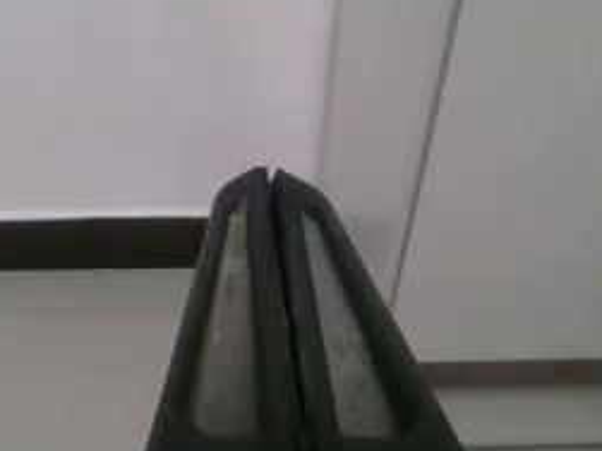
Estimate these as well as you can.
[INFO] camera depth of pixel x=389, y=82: 49.9 cm
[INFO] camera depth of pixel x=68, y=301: 71.5 cm
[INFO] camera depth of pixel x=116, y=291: 73.0 cm
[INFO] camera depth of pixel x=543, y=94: 43.9 cm
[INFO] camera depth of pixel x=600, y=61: 43.2 cm
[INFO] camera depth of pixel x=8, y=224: 69.6 cm
